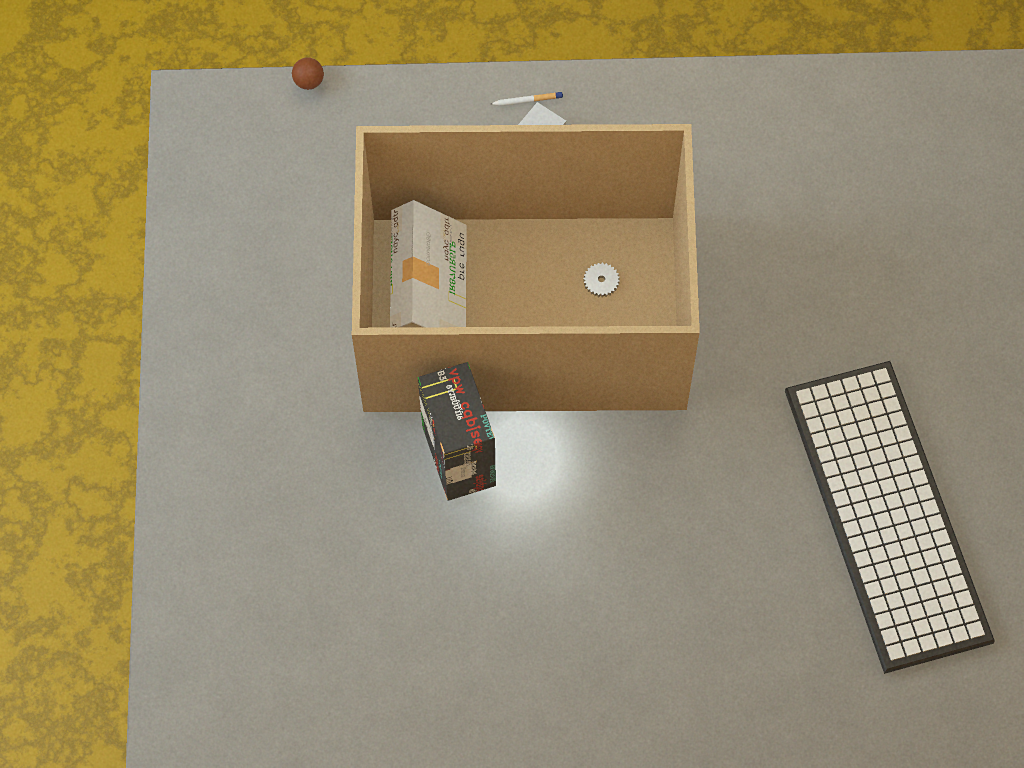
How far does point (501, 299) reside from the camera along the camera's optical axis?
9.541ft

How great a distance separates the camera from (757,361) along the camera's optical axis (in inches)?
113.34

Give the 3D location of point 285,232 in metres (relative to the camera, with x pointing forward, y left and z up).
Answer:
(2.947, 0.275, 0.184)

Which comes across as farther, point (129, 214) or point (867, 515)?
point (129, 214)

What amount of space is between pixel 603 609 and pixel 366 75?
29.70 inches

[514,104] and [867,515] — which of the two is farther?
[514,104]

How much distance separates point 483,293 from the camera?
2911 mm

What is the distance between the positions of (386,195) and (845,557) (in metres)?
0.69

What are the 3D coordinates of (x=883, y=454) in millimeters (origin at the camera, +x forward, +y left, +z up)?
(2813, -430, -82)

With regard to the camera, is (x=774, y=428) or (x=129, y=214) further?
(x=129, y=214)

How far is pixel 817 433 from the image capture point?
282.4cm

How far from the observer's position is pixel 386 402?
9.277 ft

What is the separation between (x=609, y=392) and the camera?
280.4 cm

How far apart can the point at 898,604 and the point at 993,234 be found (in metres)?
0.50

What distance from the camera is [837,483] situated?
2799 mm

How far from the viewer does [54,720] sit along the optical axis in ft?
11.28

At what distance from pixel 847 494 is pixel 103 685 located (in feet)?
3.97
